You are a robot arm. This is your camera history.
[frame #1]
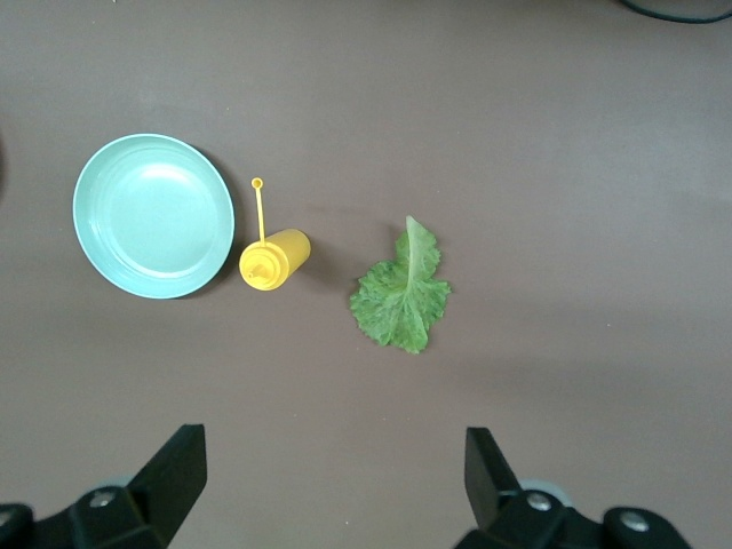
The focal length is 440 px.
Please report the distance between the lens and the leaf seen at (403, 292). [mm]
544 mm.
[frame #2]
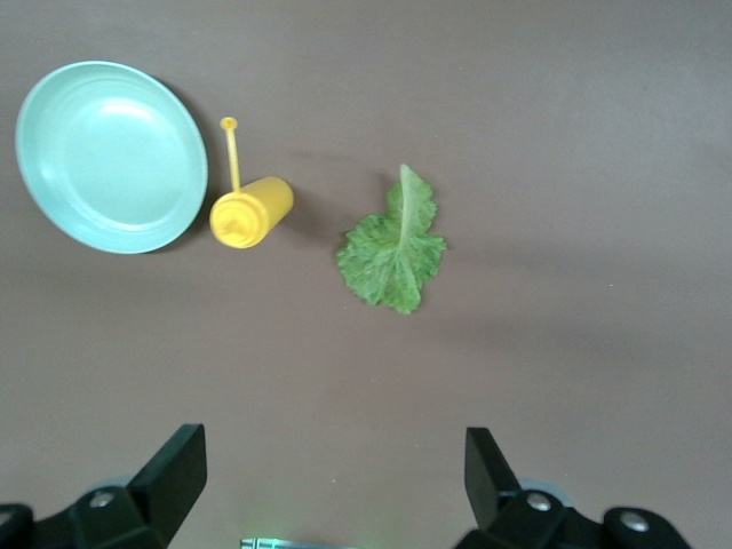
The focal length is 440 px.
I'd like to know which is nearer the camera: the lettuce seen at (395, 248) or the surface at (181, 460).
The surface at (181, 460).
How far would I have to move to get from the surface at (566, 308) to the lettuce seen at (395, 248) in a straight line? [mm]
228 mm.
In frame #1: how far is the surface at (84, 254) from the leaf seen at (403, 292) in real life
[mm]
417 mm.
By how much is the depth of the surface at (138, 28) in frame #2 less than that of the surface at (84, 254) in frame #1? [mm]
120 mm.
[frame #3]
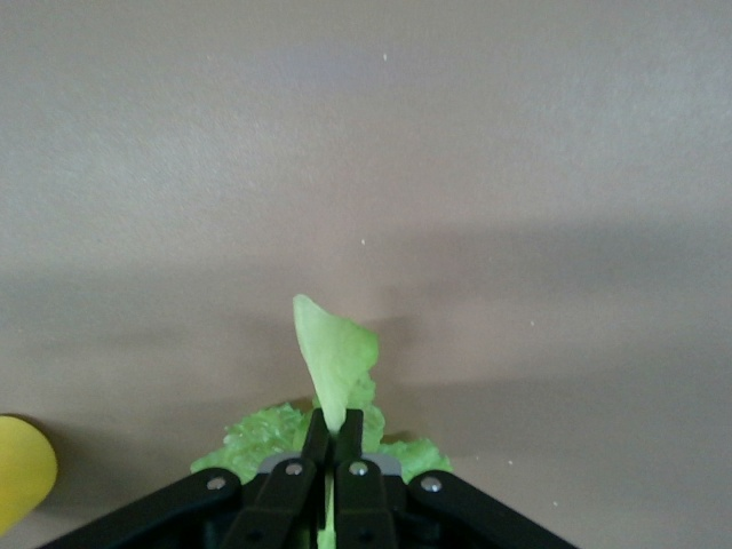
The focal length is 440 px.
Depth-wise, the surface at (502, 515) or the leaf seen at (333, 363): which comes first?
The surface at (502, 515).
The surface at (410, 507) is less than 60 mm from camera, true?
No.
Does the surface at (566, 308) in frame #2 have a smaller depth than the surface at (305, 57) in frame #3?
No.
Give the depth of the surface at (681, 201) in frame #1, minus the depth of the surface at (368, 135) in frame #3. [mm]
354 mm.
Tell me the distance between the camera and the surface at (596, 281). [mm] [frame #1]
552 mm.
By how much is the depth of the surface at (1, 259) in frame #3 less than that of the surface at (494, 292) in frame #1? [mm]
370 mm.
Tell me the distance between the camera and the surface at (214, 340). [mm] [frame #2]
560 mm.
